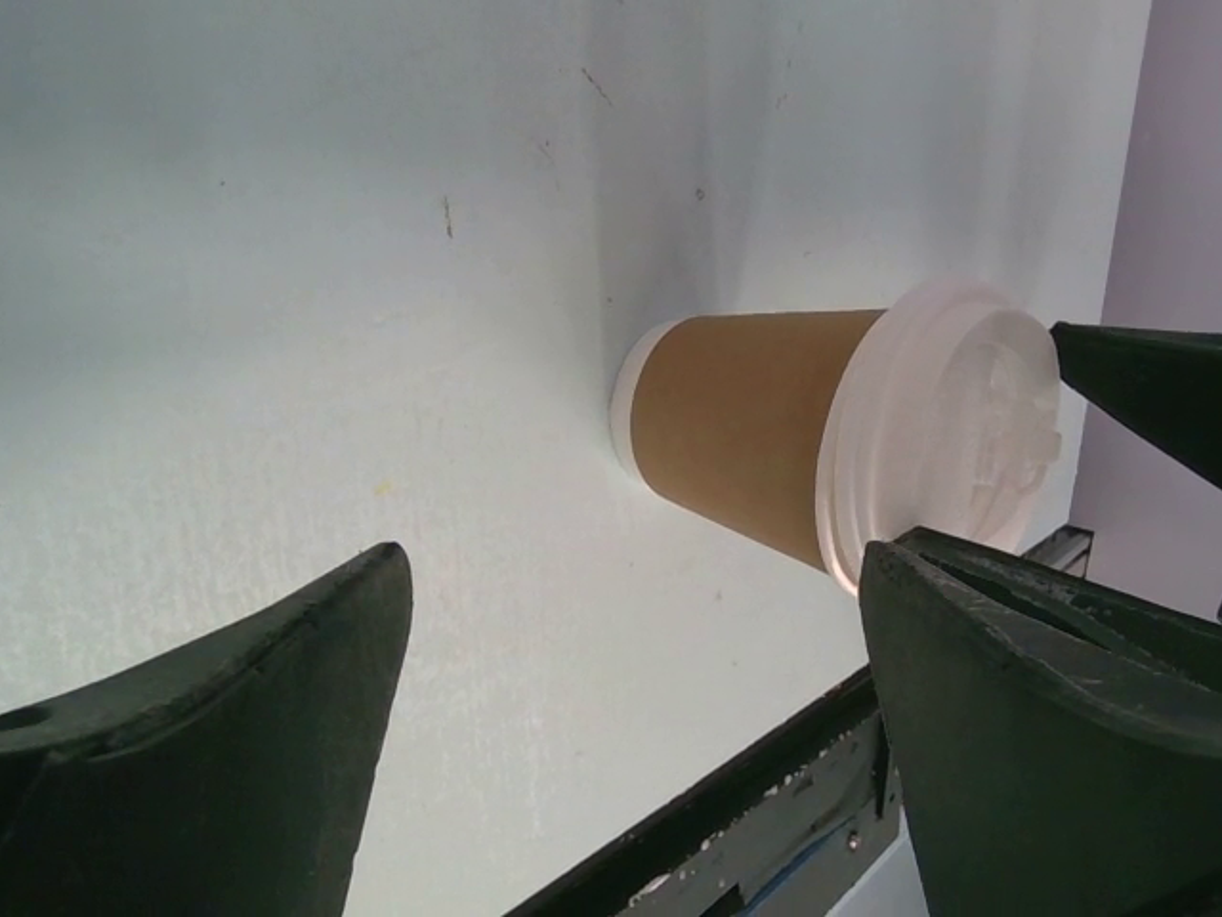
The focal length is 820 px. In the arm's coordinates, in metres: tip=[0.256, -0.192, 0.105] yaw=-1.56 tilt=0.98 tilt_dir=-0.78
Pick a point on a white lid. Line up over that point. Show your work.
White lid: pixel (938, 449)
Going straight down, the gripper lands at: (361, 465)
Gap right in the image ~ 0.105 m
Gap up in the image ~ 0.003 m
Image right, in the arm's axes = (cos(yaw), sin(yaw)) = (cos(-1.56), sin(-1.56)) = (0.011, -1.000)
Image up, in the arm's axes = (-sin(yaw), cos(yaw)) = (1.000, 0.011)
Move = gap right * image right + gap up * image up = 0.105 * (0.011, -1.000) + 0.003 * (1.000, 0.011) = (0.004, -0.105) m
Goal = tip + move = (0.256, -0.192) + (0.004, -0.105) = (0.260, -0.297) m
Distance to move = sqrt(0.004**2 + (-0.105)**2) = 0.105 m
Lined up before moving (within 0.02 m)? 0.105 >= 0.02, so no
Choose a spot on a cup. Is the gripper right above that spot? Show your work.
Cup: pixel (837, 428)
Going straight down, the gripper lands at: (361, 465)
Gap right in the image ~ 0.082 m
Gap up in the image ~ 0.010 m
Image right, in the arm's axes = (cos(yaw), sin(yaw)) = (cos(-1.56), sin(-1.56)) = (0.011, -1.000)
Image up, in the arm's axes = (-sin(yaw), cos(yaw)) = (1.000, 0.011)
Move = gap right * image right + gap up * image up = 0.082 * (0.011, -1.000) + 0.010 * (1.000, 0.011) = (0.011, -0.082) m
Goal = tip + move = (0.256, -0.192) + (0.011, -0.082) = (0.267, -0.274) m
Distance to move = sqrt(0.011**2 + (-0.082)**2) = 0.083 m
Lined up (within 0.02 m)? 0.083 >= 0.02, so no
